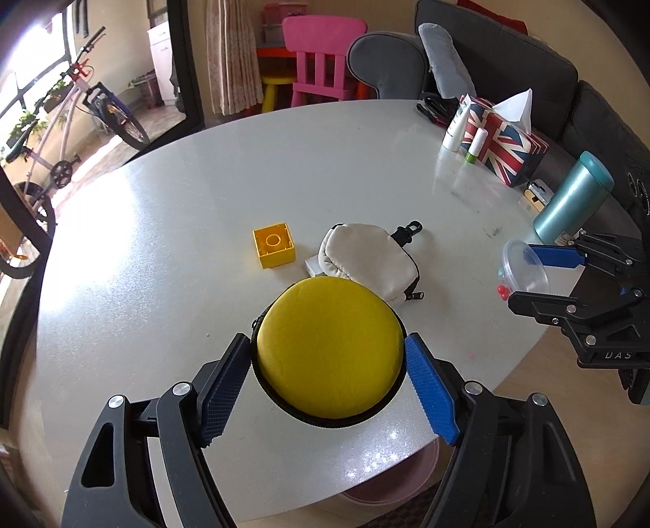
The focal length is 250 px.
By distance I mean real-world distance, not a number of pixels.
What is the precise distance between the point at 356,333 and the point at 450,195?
0.908 ft

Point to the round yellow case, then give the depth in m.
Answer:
(330, 350), 0.106 m

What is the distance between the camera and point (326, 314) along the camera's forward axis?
117 millimetres

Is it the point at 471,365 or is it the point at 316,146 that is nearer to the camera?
the point at 471,365

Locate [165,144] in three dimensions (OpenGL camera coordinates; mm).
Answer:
(-900, 722, -1019)

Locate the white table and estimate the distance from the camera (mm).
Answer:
(171,228), 246 mm

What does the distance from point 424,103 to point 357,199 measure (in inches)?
14.59

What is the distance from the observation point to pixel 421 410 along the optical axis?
0.551ft

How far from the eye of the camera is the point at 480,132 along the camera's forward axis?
301 millimetres

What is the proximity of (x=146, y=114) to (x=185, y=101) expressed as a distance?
103.9 centimetres

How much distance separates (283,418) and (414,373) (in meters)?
0.11

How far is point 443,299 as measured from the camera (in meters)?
0.22

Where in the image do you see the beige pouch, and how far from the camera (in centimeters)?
[371,262], 20.4 centimeters

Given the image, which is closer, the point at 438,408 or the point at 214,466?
the point at 438,408

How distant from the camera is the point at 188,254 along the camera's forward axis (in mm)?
229

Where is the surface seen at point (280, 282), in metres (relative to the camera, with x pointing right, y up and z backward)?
(-0.042, -0.007, -0.219)

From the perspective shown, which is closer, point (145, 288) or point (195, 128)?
point (145, 288)

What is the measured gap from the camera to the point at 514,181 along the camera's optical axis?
320 mm

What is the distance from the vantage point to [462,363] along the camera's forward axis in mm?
188

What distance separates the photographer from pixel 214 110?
1.06 m
